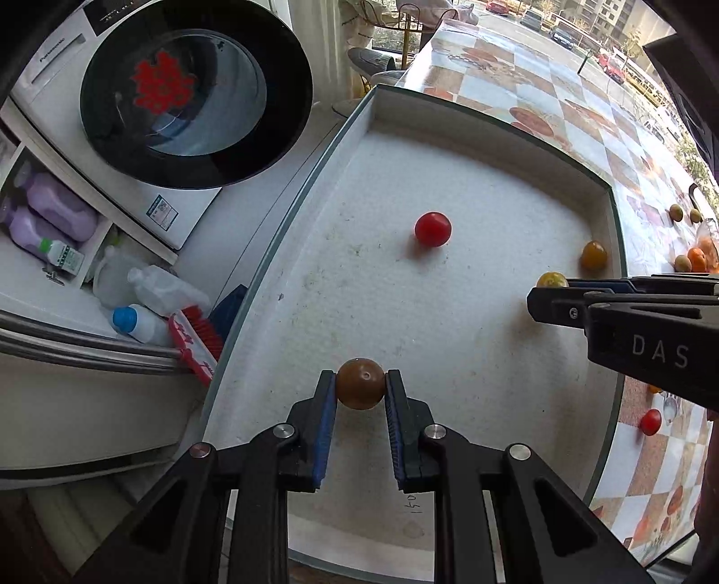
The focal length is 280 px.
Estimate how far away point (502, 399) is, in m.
0.13
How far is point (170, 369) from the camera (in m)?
0.41
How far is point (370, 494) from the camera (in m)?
0.12
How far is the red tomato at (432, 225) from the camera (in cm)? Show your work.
True span ≈ 2.0 cm
Endpoints: (432, 211), (432, 248)
Apparent span = 248 - 211 = 37 px
Distance = focal length × true span / apparent span = 280 × 2.0 / 37 = 15.1 cm
